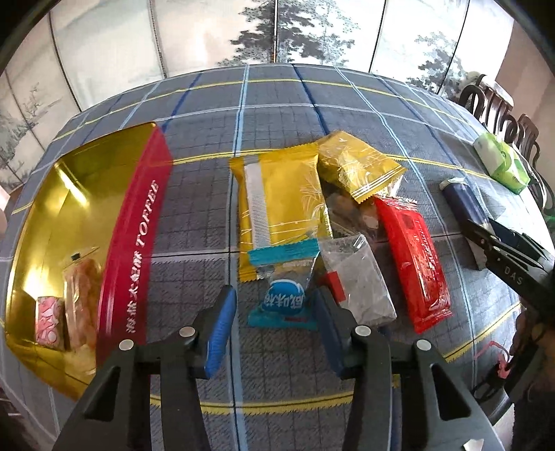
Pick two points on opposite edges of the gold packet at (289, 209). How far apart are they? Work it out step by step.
True size ≈ 6.3 cm
Edges: (238, 217), (325, 205)
Size in pixels = sqrt((325 - 238)^2 + (217 - 205)^2) = 88 px
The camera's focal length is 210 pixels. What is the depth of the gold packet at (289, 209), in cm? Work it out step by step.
Distance from the camera = focal length * true size / size in pixels = 210 * 6.3 / 88 = 15.0 cm
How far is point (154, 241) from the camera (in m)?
0.15
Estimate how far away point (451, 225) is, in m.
0.17
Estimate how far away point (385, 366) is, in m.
0.05
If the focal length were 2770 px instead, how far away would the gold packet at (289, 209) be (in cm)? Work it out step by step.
Distance from the camera = focal length * true size / size in pixels = 2770 * 6.3 / 88 = 198.3 cm
